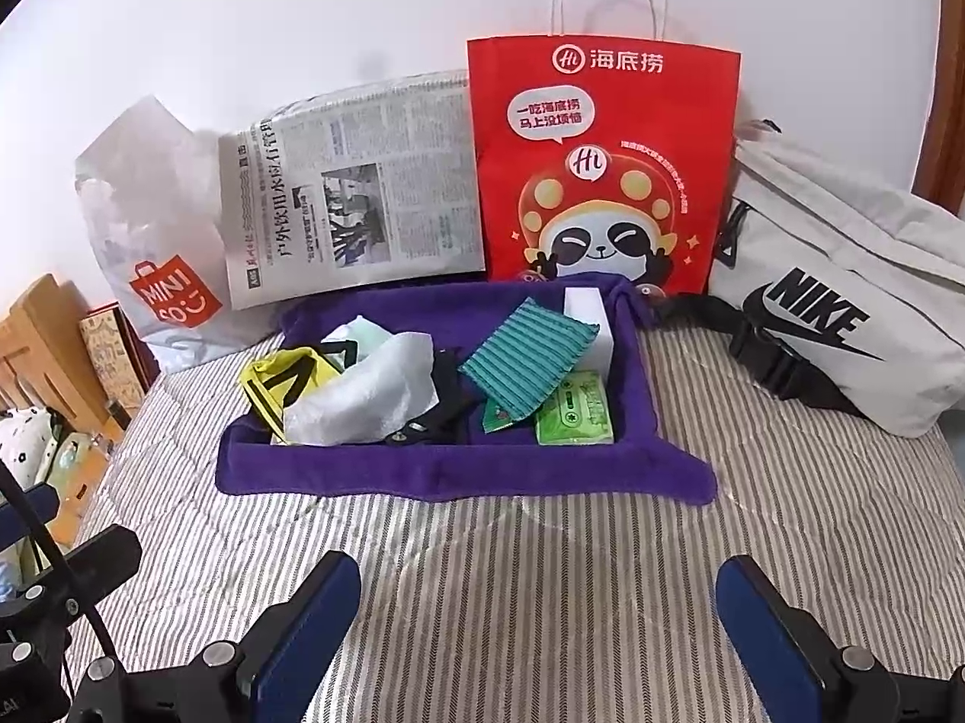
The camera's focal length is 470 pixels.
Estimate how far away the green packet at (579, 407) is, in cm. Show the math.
True span ≈ 4.9 cm
Edges: (539, 408), (607, 407)
Span in the image = √((607 − 539)² + (408 − 407)²) = 68 px
Distance from the camera = focal length × true span ÷ span in the image = 470 × 4.9 ÷ 68 = 33.9 cm
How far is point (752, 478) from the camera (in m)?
0.33
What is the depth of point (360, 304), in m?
0.45
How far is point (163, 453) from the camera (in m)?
0.37
